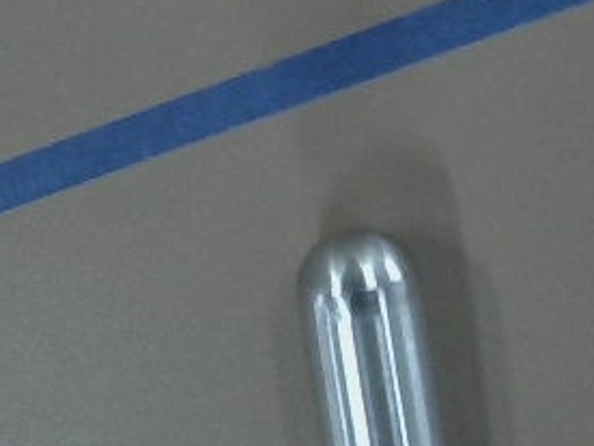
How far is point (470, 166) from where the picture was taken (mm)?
Looks like 200 mm.
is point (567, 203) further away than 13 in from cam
nope
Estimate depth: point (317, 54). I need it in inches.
Close to 7.7 in.
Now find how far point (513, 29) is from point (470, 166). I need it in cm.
roughly 2.8 cm
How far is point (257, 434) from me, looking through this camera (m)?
The camera is 0.218 m from point (257, 434).
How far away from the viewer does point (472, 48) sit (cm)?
Its depth is about 19.3 cm.
